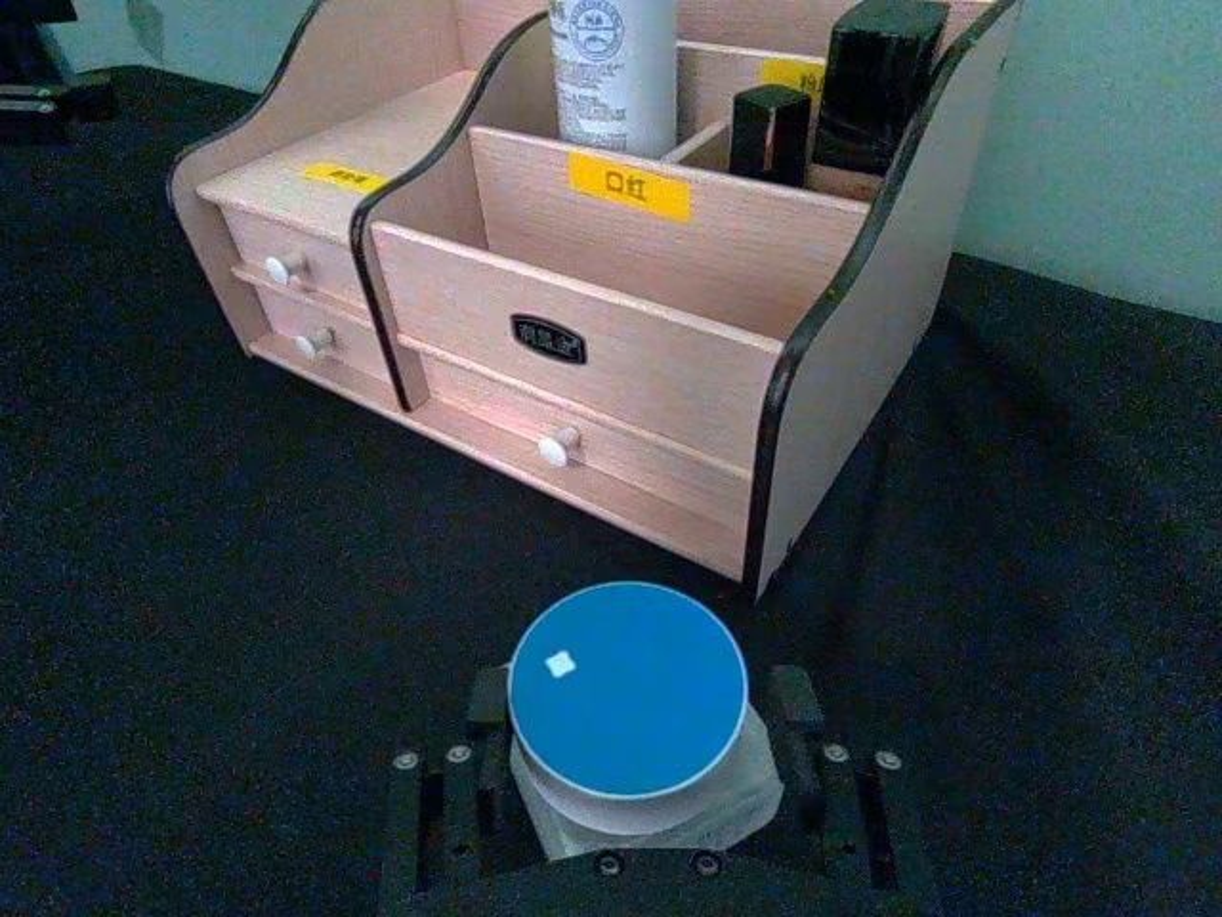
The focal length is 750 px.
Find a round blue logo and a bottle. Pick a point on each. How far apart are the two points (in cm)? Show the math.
Round blue logo: pixel (596, 27), depth ~ 24.5 cm
Bottle: pixel (617, 67), depth ~ 25.3 cm
Difference in the image plane ~ 1.1 cm
Depth difference = 25.3 - 24.5 = 0.8 cm
Distance = sqrt(difference in the image plane**2 + depth difference**2) = sqrt(1.1**2 + 0.8**2) = 1.4 cm
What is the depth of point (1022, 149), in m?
0.36
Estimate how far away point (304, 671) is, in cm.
23.8
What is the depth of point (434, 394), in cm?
32.1
